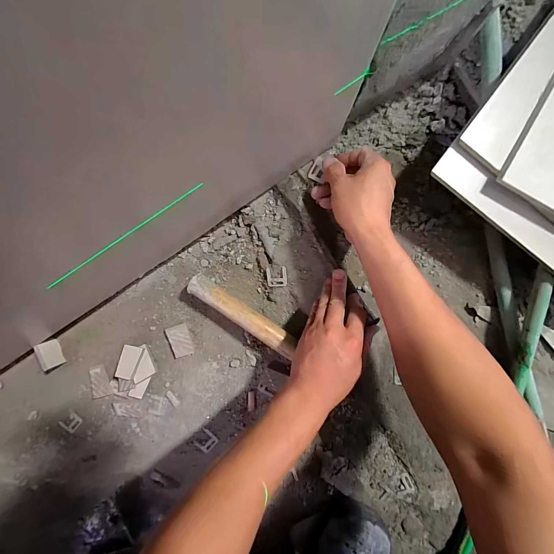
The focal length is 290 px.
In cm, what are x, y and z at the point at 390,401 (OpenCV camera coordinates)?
(17.0, 18.6, 42.5)

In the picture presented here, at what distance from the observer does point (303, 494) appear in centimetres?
46.2

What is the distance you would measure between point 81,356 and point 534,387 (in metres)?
0.67

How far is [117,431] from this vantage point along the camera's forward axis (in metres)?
0.46

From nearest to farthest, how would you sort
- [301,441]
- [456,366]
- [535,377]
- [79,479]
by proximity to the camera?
[456,366] → [301,441] → [535,377] → [79,479]

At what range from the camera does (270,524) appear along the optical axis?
47.0 cm

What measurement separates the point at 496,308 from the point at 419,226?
6.22 inches

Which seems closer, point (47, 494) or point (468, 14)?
point (468, 14)

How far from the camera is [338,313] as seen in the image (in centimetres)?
34.8

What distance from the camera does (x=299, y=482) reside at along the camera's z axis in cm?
46.3

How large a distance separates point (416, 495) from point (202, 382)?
37.6 centimetres

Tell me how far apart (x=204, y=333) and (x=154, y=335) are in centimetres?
8.1

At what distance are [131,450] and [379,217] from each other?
51.8cm

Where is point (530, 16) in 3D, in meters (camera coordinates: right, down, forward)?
(0.299, -0.306, 0.336)

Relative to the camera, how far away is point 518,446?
224 millimetres

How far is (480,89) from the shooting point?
0.34 m

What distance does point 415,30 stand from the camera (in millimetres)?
254

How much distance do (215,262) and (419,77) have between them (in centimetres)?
37.2

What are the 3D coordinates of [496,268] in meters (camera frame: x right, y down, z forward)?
(0.297, -0.012, 0.387)

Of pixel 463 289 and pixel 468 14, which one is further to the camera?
pixel 463 289

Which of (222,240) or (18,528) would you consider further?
(18,528)

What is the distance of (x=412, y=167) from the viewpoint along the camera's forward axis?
389 mm

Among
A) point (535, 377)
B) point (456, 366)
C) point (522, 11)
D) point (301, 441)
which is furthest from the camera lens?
point (535, 377)
